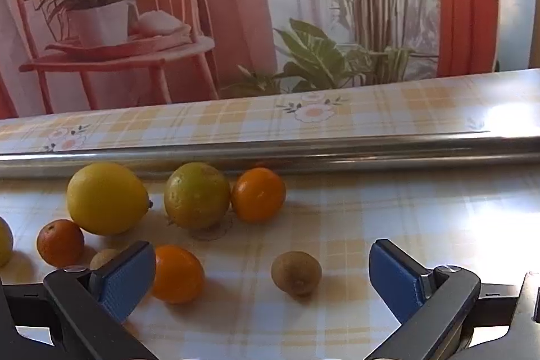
What's the camera's distance to the smooth orange located at <258, 192> in inches? Just the number.

11.4

What's the smooth orange located at <258, 192>'s width in inches? Just the number.

1.5

For my lab report, what is the width of the kiwi located at <296, 271> in inches? Just the number.

1.1

Roughly how far is the big lemon located at <105, 197> from the smooth orange located at <258, 192> in the actual scene in inches? Just the number.

4.3

